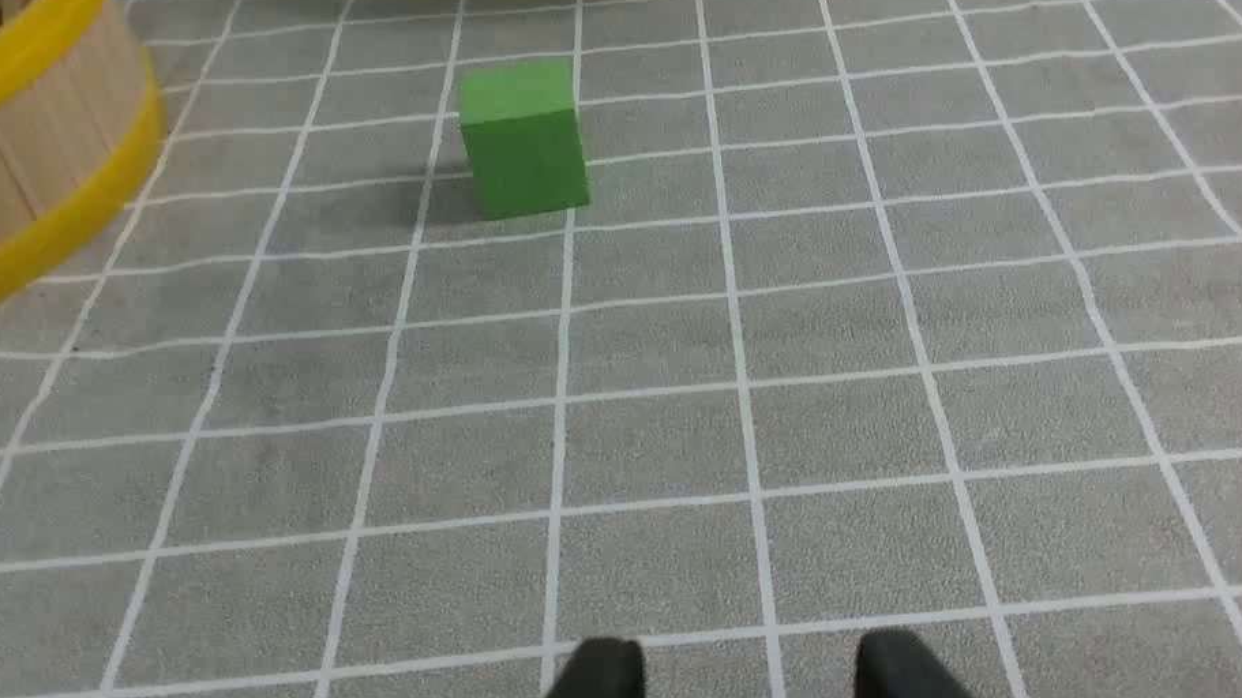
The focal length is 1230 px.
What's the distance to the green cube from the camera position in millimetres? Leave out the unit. 393
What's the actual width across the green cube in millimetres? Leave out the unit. 37
